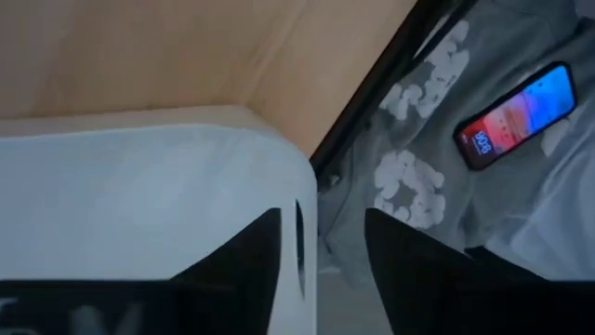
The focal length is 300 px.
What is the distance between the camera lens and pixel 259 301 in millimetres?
72

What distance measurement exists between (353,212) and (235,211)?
0.330ft

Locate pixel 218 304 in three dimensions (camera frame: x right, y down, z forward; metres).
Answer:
(-0.012, 0.020, 0.044)

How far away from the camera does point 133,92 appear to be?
173 mm

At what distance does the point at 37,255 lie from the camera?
0.605 ft

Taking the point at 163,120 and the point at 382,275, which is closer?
the point at 382,275

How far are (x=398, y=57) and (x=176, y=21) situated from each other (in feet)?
0.464

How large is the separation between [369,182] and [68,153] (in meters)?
0.204

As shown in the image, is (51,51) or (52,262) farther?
(52,262)

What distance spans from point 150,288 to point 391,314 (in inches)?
2.75

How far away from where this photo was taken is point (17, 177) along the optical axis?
0.168 m

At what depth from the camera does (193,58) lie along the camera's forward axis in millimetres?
173

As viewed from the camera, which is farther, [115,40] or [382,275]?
[115,40]

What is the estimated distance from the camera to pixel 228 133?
186 millimetres

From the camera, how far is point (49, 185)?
0.172m

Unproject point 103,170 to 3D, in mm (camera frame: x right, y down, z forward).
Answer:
(-115, 0, 175)

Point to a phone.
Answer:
(516,117)

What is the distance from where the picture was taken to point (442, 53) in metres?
0.212

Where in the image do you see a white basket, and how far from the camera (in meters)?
[139, 205], 0.190 meters
